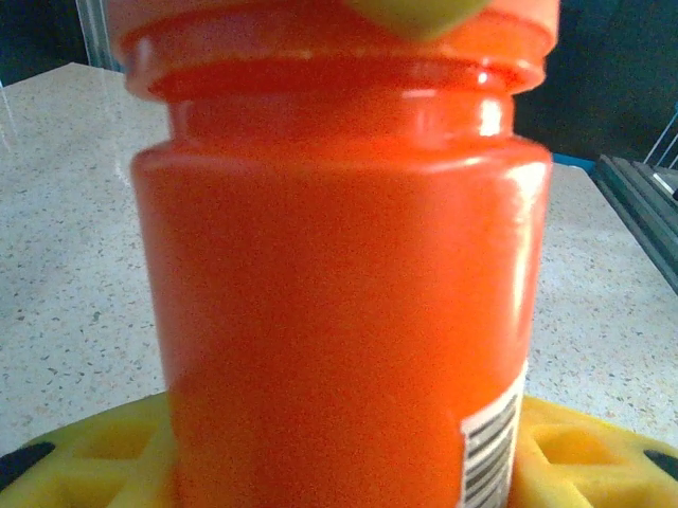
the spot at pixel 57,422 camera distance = 0.19 m
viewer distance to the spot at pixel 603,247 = 0.39 m
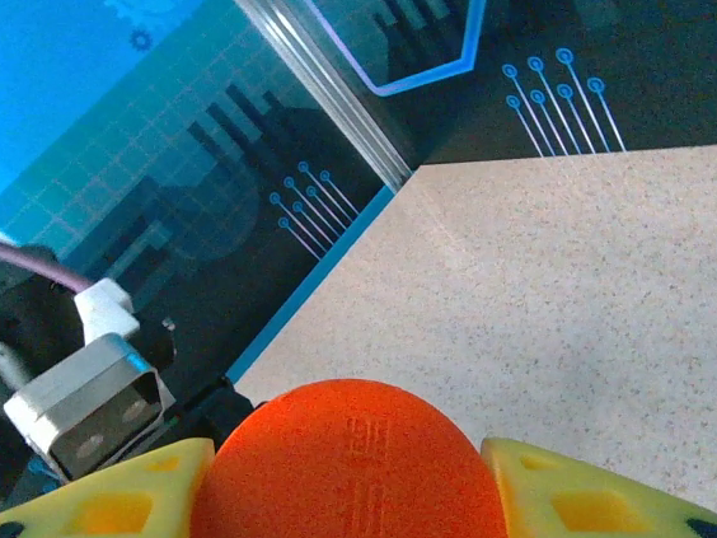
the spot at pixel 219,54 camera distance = 0.76 m
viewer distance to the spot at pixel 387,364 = 0.56 m
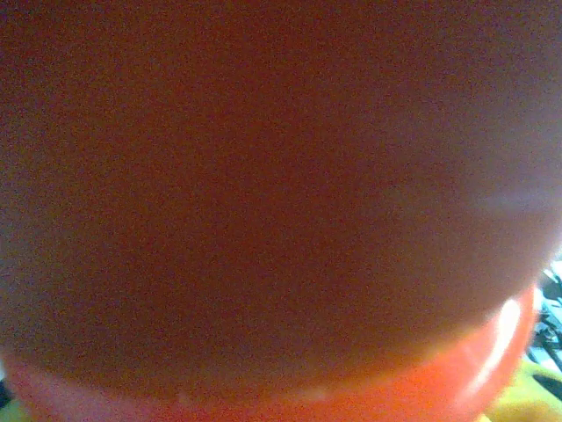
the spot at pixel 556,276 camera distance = 0.45 m
